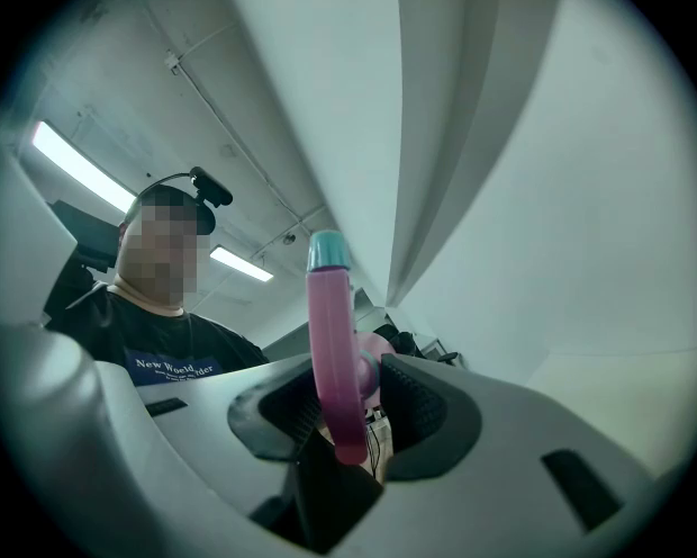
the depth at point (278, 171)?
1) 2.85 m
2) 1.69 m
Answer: 2
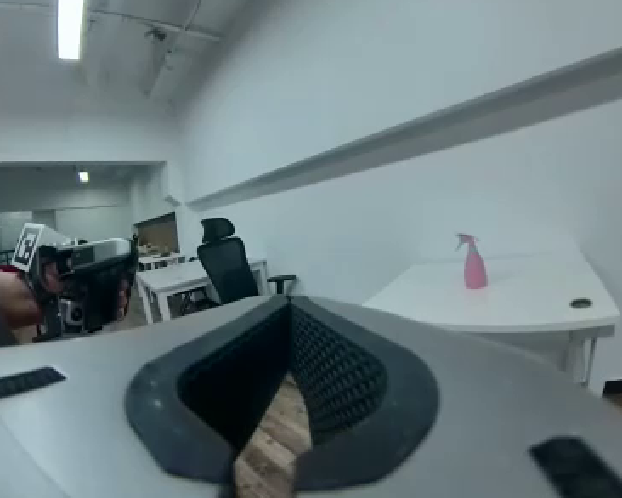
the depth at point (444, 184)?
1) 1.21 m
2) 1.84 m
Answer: 1
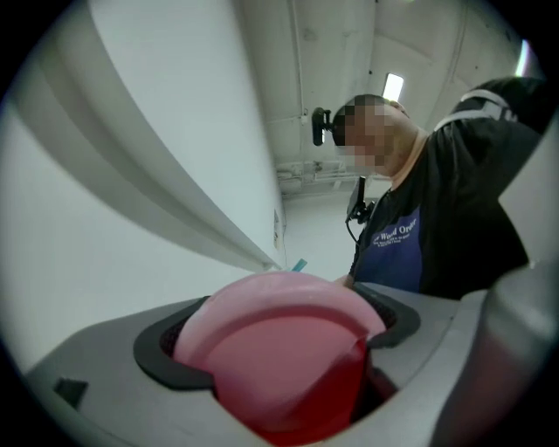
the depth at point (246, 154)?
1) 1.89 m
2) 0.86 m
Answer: 2
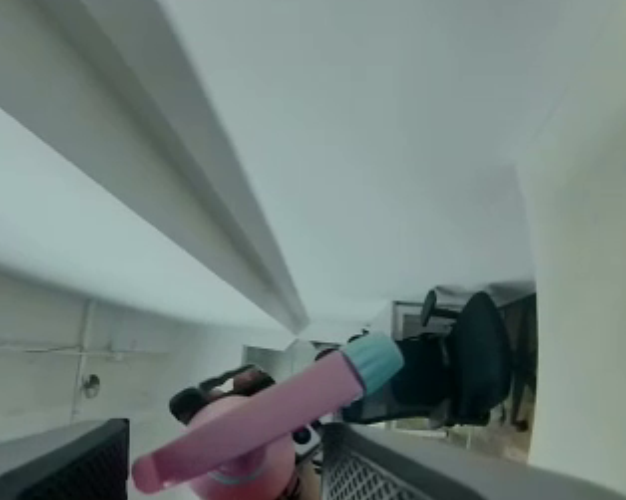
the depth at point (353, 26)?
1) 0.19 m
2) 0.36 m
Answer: 2
